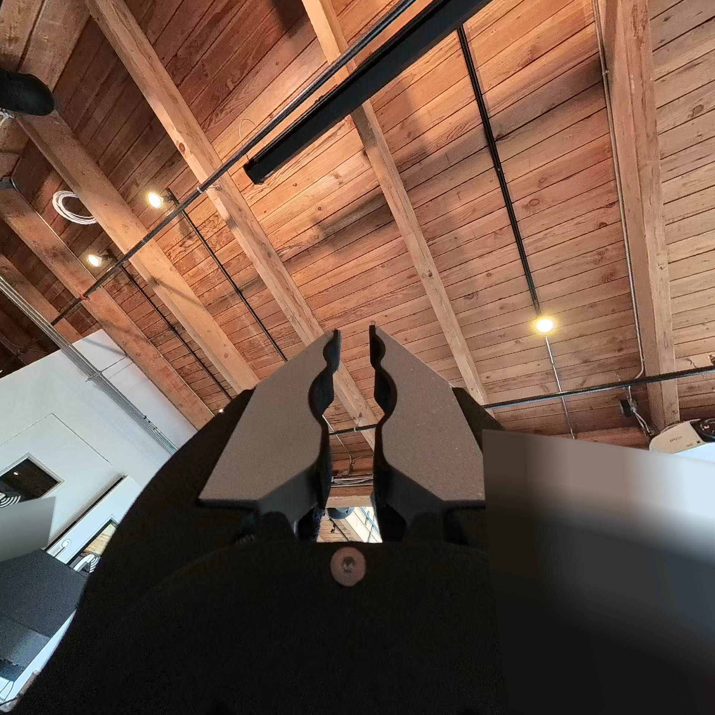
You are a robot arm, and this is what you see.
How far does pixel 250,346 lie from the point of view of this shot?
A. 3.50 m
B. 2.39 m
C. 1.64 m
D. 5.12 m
A
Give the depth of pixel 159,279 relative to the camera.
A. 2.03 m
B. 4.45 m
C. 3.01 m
C
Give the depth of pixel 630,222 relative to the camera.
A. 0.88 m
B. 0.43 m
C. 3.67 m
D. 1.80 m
D
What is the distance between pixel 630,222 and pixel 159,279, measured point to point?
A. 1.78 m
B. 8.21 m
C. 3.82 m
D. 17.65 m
C
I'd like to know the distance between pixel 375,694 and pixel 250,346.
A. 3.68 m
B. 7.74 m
A
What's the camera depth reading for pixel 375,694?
0.04 m
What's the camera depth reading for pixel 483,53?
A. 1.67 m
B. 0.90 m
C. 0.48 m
A
